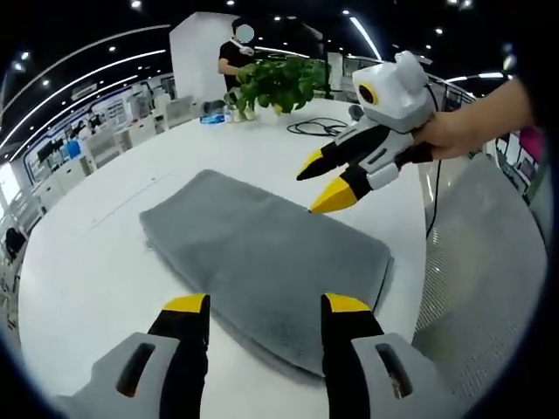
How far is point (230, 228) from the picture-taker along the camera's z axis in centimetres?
26.1

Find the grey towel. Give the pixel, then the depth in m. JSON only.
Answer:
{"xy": [261, 253], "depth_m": 0.227}

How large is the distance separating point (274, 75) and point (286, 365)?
2.469ft

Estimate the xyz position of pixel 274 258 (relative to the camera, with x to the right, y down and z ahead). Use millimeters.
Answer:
(2, 56, 219)

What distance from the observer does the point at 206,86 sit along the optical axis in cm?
237.6

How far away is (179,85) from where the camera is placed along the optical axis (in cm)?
268.9

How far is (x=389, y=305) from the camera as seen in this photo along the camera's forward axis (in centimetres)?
15.9

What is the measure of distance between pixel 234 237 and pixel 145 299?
15.2cm

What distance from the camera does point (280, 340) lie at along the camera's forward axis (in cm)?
14.7

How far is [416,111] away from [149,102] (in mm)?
3795

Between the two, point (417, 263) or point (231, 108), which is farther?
point (231, 108)

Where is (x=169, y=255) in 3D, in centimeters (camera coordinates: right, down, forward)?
(-14.2, 5.8, 22.1)

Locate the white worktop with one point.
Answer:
[96,263]

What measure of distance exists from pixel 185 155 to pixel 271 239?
0.431 m

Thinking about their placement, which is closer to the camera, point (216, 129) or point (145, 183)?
point (145, 183)

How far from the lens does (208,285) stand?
192mm

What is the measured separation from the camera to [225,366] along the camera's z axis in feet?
0.413

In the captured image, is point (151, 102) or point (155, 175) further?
point (151, 102)

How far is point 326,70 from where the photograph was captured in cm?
136.6
